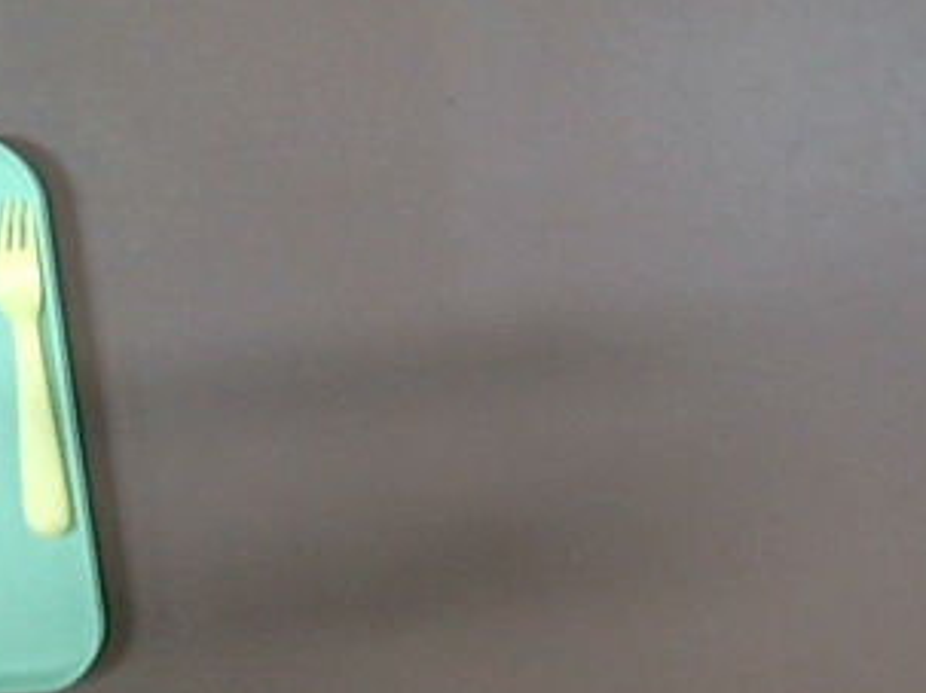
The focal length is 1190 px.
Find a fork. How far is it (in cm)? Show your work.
Position in the image: (13, 264)
Edges: (5, 202), (44, 533)
Size in the image = √((44 − 5)² + (533 − 202)²) = 333 px
Actual size ≈ 15.6 cm
Depth = focal length × actual size / size in the image = 1190 × 15.6 / 333 = 55.7 cm
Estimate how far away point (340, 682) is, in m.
0.57
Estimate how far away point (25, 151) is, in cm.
54.1
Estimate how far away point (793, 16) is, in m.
0.52
